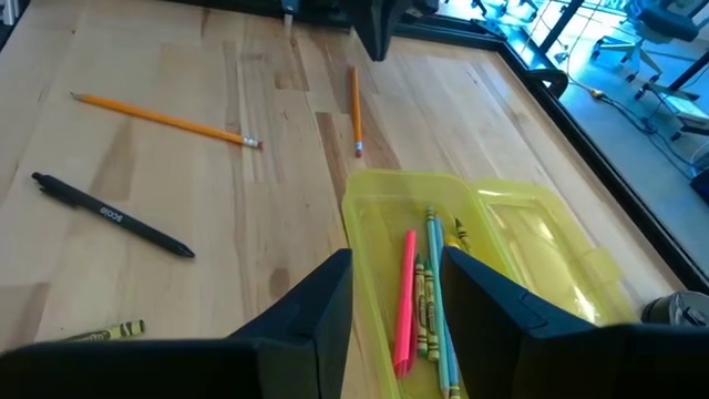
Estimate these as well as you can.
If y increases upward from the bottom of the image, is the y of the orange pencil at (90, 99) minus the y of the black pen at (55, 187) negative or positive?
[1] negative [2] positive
[2] positive
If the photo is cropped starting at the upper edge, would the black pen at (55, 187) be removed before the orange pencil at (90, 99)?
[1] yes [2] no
[2] no
